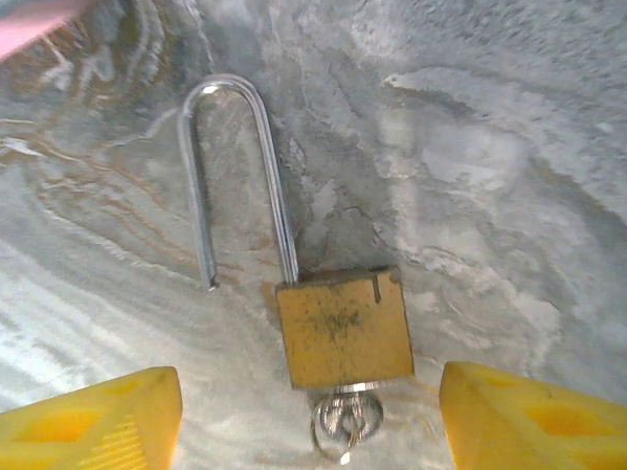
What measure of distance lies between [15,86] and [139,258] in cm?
5.8

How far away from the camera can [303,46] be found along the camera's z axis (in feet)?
0.329

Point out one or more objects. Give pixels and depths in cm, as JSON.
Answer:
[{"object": "key", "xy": [346, 420], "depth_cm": 11.0}, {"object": "padlock", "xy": [344, 328], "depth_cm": 9.5}]

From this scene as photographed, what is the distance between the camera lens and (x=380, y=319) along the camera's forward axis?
0.094 meters

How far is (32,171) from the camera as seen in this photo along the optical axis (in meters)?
0.111

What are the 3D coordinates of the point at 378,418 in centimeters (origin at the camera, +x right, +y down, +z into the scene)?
(1.7, 4.9, 10.9)

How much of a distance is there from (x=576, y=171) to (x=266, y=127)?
7.6cm

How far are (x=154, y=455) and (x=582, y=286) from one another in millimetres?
105

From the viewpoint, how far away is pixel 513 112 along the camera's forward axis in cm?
9.8

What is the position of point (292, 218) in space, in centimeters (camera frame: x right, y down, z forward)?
(-0.5, -0.4, 10.6)

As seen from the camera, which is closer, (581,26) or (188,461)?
(581,26)

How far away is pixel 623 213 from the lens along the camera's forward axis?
9.8 centimetres

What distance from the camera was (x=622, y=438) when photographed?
61 mm

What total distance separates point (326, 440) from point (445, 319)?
0.046m

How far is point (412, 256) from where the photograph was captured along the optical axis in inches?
4.09

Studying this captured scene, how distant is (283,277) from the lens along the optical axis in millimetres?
108
